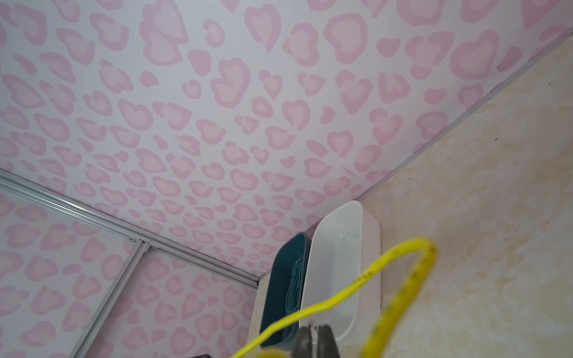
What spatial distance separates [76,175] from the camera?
30.13 inches

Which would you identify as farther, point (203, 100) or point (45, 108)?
point (45, 108)

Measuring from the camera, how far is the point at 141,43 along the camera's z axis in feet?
1.687

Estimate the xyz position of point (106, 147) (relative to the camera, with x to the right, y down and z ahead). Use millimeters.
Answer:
(-434, -69, 689)

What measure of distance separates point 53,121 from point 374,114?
724 mm

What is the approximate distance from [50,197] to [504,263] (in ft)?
3.469

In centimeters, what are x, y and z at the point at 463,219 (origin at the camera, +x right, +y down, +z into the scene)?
(26.0, 5.6, 35.3)

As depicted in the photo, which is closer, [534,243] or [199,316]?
[534,243]

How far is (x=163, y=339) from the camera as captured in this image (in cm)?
76.8

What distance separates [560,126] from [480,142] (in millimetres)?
99

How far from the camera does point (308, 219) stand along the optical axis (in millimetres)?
735

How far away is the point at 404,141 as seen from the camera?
53.0 centimetres

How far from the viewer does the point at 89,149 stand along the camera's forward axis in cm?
70.3

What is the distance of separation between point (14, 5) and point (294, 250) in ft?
2.280

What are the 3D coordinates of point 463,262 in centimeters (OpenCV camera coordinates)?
(24.1, 10.7, 32.6)

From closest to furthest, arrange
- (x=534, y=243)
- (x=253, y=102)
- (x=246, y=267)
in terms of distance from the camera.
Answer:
1. (x=534, y=243)
2. (x=253, y=102)
3. (x=246, y=267)

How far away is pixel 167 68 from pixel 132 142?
8.75 inches

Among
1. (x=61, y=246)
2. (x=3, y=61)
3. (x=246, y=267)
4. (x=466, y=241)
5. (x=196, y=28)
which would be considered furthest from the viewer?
(x=246, y=267)

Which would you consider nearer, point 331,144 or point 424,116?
point 424,116

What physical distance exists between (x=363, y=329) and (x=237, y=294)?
2.177 ft

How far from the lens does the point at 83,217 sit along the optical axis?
82.5 cm

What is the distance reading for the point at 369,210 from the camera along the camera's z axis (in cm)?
55.7

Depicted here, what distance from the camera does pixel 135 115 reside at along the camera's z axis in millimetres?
616
